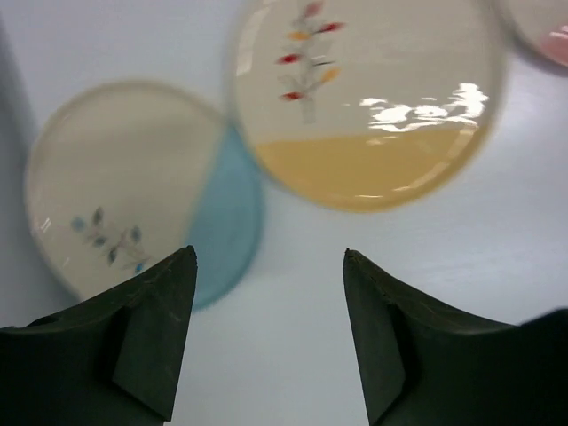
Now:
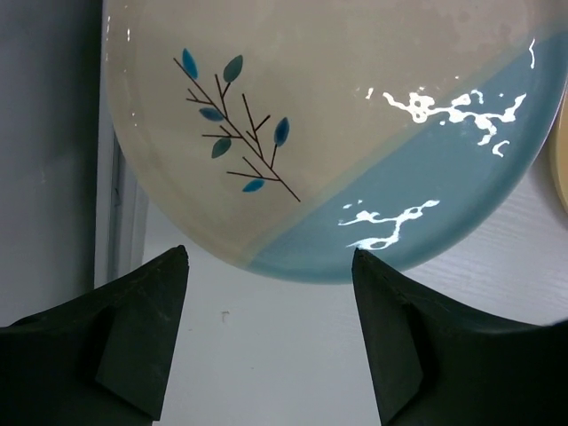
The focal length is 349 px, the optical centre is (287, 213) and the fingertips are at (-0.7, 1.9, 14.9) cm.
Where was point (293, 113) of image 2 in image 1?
[139, 220]
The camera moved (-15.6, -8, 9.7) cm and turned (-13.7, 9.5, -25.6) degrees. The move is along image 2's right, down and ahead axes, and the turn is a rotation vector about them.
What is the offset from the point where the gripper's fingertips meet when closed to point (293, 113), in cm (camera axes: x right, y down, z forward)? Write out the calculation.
Match in image 1: (139, 220)
Lens distortion: small
Without the rotation = (139, 220) rotated by (13.7, -9.5, 25.6) degrees = (90, 46)
Parallax in x = 90 − 293 = -203 px
Pixels from centre = 90 − 287 = -197 px
Depth = (focal length × move right − pixels from centre × move ahead) / parallax = (349 × (-15.6) − (-197) × 9.7) / (-203) = (-5444.4 − (-1910.9)) / (-203) = -3533.5 / (-203) = 17.4 cm
Right of the camera = (x − centre x) × depth / focal length = (293 − 287) × 17.4 / 349 = 0.3 cm
Down from the camera = (y − centre y) × depth / focal length = (113 − 213) × 17.4 / 349 = -5.0 cm
Offset = (right, down, depth) − fingertips = (0.3, -5.0, 17.4) − (-0.7, 1.9, 14.9) = (1.0, -6.9, 2.5) cm
Would the fingertips close on that exact spot? no
